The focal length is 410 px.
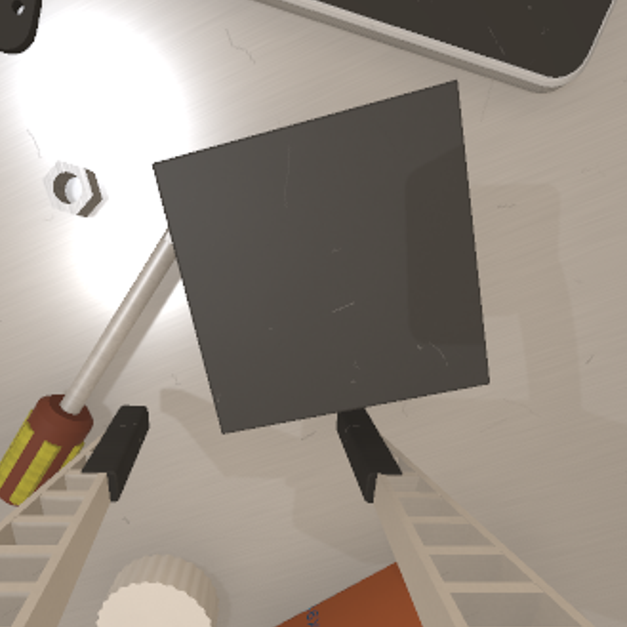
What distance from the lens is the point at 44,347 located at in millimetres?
152

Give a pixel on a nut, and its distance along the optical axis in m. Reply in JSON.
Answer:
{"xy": [60, 183], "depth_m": 0.142}

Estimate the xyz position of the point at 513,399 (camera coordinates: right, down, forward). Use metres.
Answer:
(0.075, 0.035, 0.170)

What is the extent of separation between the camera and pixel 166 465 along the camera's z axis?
0.161m

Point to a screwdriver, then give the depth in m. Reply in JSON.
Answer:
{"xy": [67, 418], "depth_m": 0.137}

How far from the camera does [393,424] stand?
167 mm

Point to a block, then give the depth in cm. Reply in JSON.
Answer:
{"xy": [332, 262], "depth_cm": 9.4}

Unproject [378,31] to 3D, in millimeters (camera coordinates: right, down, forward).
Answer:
(18, -85, 145)

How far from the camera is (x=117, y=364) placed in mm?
155

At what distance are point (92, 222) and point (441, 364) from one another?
0.426ft

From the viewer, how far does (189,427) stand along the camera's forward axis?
16.0 centimetres

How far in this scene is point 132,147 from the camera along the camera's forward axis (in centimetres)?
14.7

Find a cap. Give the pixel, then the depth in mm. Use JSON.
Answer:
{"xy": [159, 618], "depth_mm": 152}

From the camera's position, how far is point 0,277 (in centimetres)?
14.7

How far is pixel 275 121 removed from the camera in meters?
0.151
